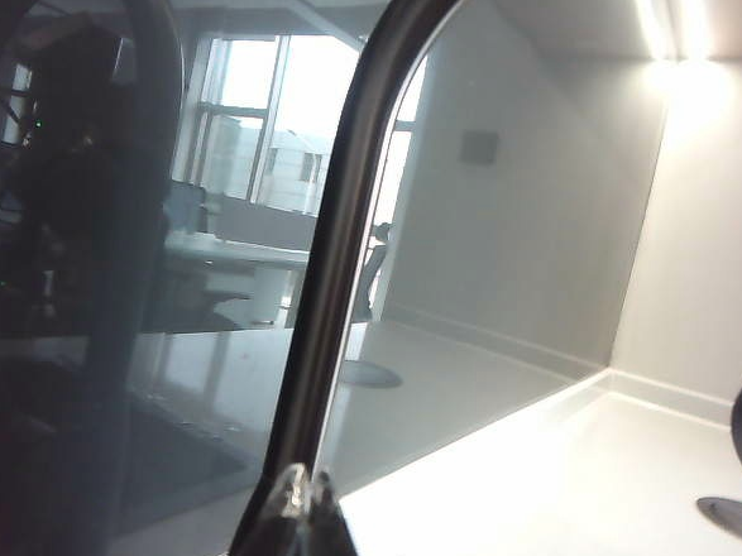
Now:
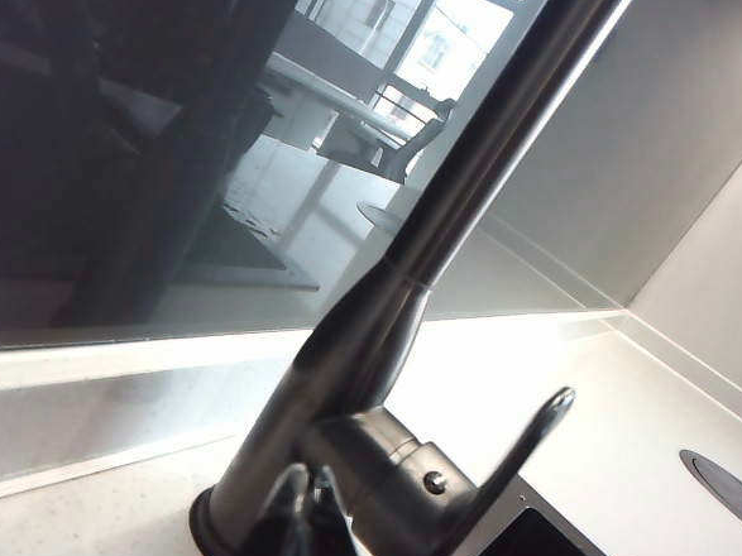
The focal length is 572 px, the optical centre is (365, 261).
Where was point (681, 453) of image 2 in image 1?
[699, 502]
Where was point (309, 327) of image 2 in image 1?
hidden
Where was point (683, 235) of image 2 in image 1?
[630, 283]
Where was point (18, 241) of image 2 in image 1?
out of view
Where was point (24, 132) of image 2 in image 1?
out of view
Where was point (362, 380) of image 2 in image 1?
out of view
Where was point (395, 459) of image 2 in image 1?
out of view
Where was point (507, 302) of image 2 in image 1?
[476, 412]
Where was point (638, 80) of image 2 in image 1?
[505, 189]
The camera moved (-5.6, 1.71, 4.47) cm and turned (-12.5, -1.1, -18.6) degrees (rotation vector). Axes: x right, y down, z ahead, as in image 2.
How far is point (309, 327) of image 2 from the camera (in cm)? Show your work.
In image 1: hidden, so can't triangulate
Depth ≈ 35.9 cm
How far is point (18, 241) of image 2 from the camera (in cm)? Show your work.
In image 1: out of view, so can't triangulate
Depth ≈ 19.8 cm
